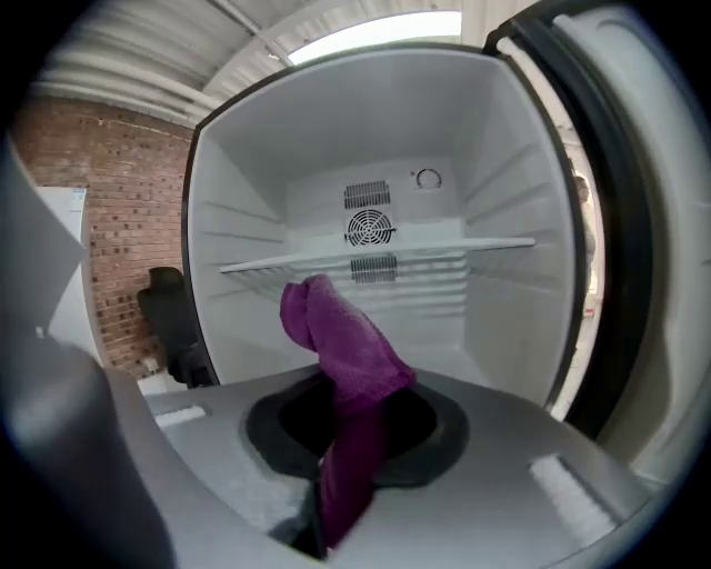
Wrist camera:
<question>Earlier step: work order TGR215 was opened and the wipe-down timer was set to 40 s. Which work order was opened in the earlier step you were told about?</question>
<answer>The work order opened was TGR215.</answer>
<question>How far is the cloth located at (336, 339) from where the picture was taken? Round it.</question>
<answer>Looks like 9 cm.</answer>
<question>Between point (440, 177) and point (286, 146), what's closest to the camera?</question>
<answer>Point (286, 146), it seems.</answer>
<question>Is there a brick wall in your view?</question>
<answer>Yes, there is a brick wall on the left side.</answer>
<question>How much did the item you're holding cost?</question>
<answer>Can't tell from the photo.</answer>
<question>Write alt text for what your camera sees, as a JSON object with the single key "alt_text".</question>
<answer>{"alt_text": "Wide-angle view from a gripper holding a purple cloth in front of an open, empty compartment with a shelf, with a brick wall to the left."}</answer>
